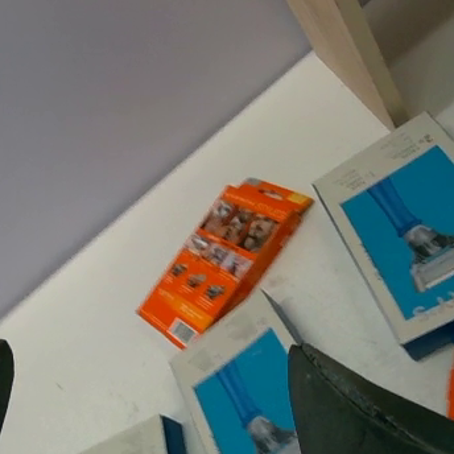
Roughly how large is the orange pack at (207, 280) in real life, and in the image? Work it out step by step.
Physical span ≈ 19.7 cm
Endpoints: (166, 337), (277, 186)
Span in pixels = sqrt((277 - 166)^2 + (337 - 186)^2) = 187 px
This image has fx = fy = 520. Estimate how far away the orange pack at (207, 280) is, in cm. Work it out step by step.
Distance = focal length * physical span / span in pixels = 520 * 19.7 / 187 = 54.8 cm
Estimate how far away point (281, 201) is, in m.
0.525
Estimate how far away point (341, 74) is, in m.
0.557
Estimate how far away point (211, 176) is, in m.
0.635
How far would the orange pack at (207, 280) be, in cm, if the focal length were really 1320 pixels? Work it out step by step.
Distance = focal length * physical span / span in pixels = 1320 * 19.7 / 187 = 139.1 cm
